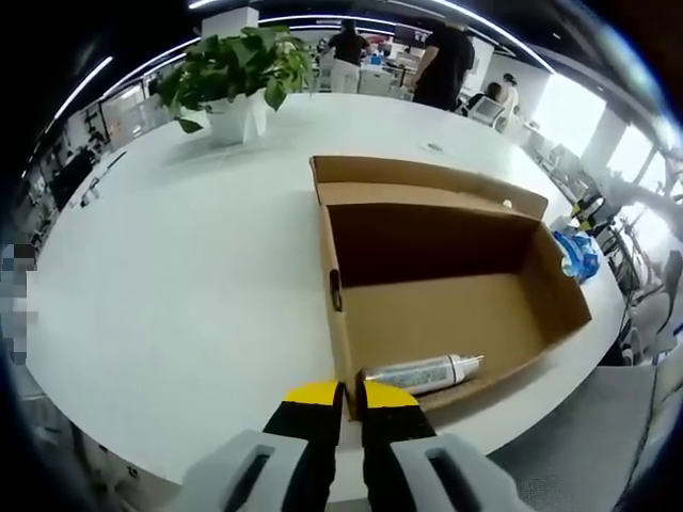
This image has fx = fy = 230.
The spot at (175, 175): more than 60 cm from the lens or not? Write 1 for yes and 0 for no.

0

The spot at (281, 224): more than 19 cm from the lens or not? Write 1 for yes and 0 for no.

1

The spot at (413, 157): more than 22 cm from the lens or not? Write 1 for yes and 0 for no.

1

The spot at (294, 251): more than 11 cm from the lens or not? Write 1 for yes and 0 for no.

1

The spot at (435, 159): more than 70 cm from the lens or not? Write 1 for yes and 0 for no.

0

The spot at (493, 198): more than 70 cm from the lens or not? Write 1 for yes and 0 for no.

0

